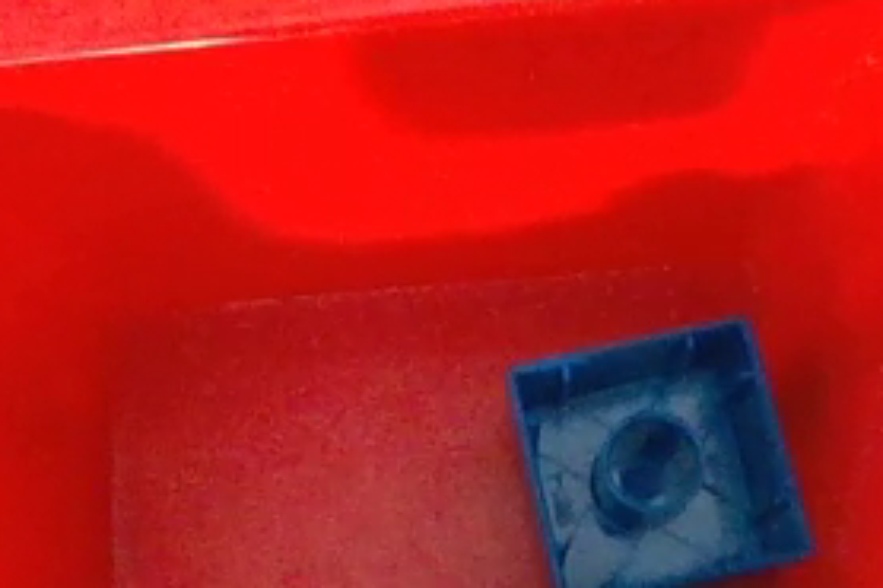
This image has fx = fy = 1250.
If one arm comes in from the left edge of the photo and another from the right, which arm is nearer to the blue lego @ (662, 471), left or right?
Right

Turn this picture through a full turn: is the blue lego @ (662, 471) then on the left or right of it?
Right

